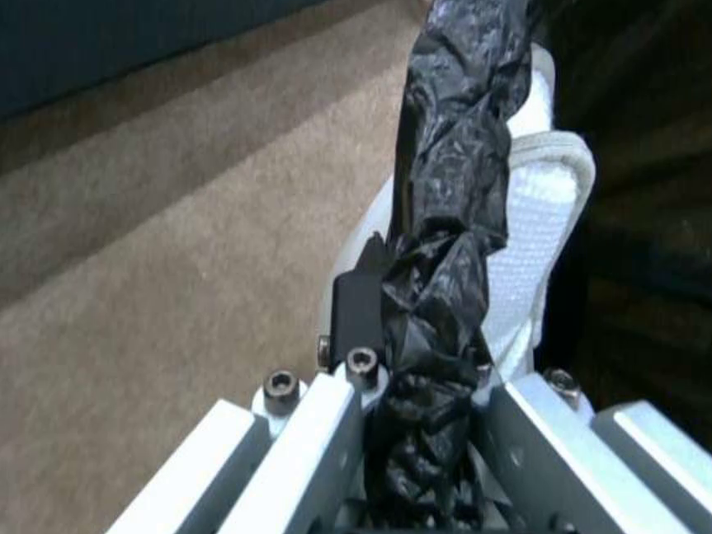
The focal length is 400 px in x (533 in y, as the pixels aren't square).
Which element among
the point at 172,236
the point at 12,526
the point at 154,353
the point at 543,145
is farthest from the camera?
the point at 172,236

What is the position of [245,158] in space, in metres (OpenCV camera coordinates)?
(-0.162, -0.119, 0.587)

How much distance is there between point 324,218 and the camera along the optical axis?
59.2 centimetres

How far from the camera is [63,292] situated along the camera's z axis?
1.396 feet

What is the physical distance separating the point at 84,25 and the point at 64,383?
25.4 cm

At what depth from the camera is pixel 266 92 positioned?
0.659 meters

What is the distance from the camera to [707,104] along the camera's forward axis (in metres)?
0.183

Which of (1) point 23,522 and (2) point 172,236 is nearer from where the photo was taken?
(1) point 23,522

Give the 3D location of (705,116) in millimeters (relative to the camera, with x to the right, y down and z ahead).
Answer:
(161, -52, 185)

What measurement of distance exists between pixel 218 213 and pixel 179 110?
0.482 feet

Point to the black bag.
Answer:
(445, 175)

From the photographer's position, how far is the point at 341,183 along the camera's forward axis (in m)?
0.633

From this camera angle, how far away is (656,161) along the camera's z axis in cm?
20.4

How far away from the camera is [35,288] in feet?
1.369

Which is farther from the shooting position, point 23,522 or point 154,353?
point 154,353

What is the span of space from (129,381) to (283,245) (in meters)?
0.221

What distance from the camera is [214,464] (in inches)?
2.76

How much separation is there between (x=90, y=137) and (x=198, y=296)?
0.220 meters
